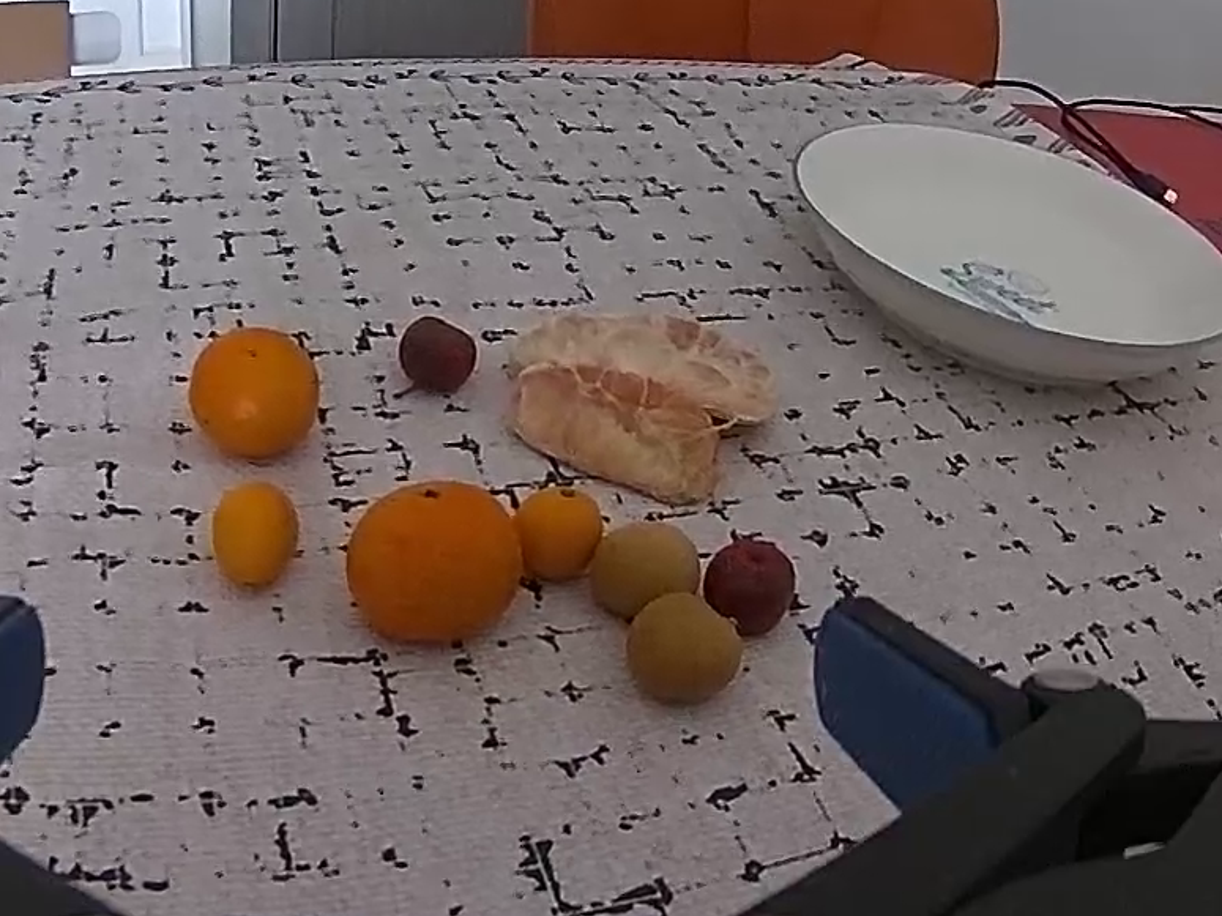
(1) in this photo, which way does the big round orange located at (434, 554) have to slide to end up at the small dark red-brown fruit located at (749, 582): right or left?
A) left
B) right
Solution: B
(2) Which way in the image, up or down, should the robot move the dull yellow round fruit located at (645, 560) to put it at the shallow white ceramic bowl located at (1013, 254)?
A) up
B) down
Solution: A
(3) the move from the big round orange located at (434, 554) to the shallow white ceramic bowl located at (1013, 254) in camera left/right, up/down, forward/back?
A) right 26.3 cm / down 8.7 cm / forward 21.5 cm
B) right 26.3 cm / up 8.7 cm / forward 21.5 cm
C) left 26.3 cm / up 8.7 cm / forward 21.5 cm
D) left 26.3 cm / down 8.7 cm / forward 21.5 cm
Solution: B
(4) The small dark red-brown fruit located at (749, 582) is where the shallow white ceramic bowl located at (1013, 254) needs to go. Does it have to move closer to the camera or farther from the camera?
A) farther
B) closer
Solution: B
(5) The shallow white ceramic bowl located at (1013, 254) stays put while the dull yellow round fruit located at (645, 560) is moved to it. Is that move closer to the camera or farther from the camera?
A) farther
B) closer
Solution: A
(6) left or right: which way does the dull yellow round fruit located at (645, 560) go to reach the big round orange located at (434, 554)?
A) left
B) right
Solution: A
(7) Does the width of the big round orange located at (434, 554) exceed 2 cm?
A) No
B) Yes
Solution: B
